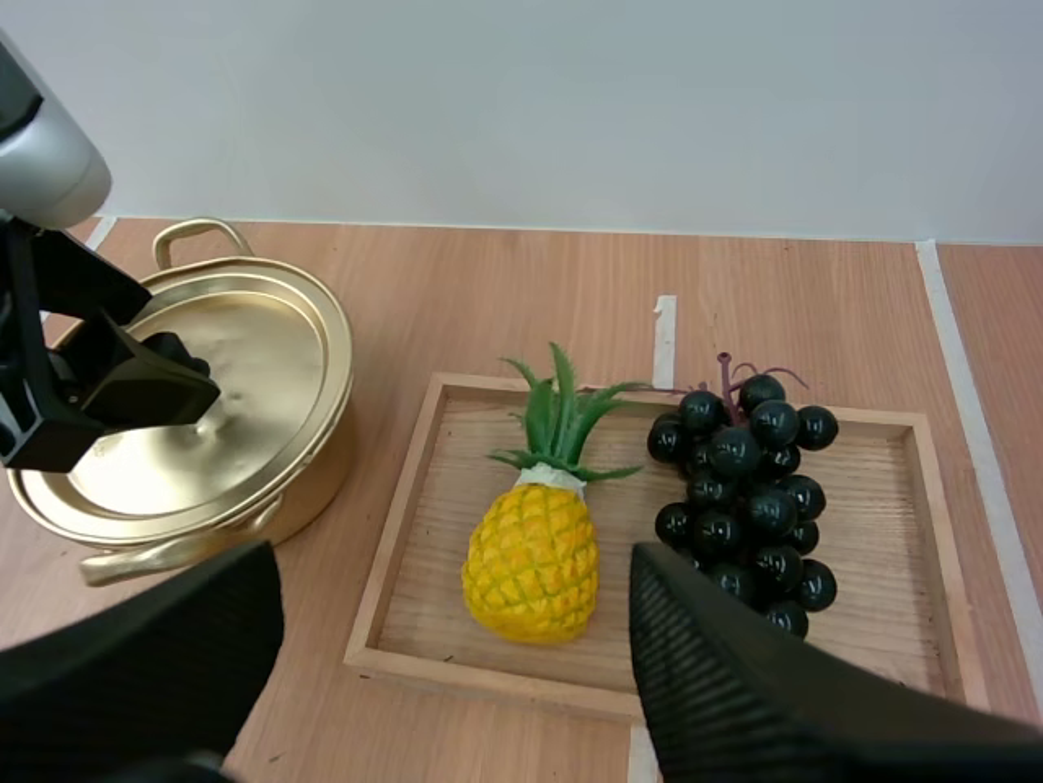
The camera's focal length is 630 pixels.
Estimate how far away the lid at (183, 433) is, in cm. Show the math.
Real size ≈ 16.3 cm
Edge pixels: (106, 544), (298, 269)
Size in pixels = √((298 - 106)² + (544 - 269)²) = 335 px
Depth = focal length × real size / size in pixels = 630 × 16.3 / 335 = 30.7 cm
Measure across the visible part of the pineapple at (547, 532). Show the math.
Real size ≈ 11.1 cm
Edge pixels: (525, 641), (577, 394)
Size in pixels = √((577 - 525)² + (641 - 394)²) = 252 px
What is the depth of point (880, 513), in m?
0.30
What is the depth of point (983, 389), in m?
0.34
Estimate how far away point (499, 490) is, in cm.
33.1
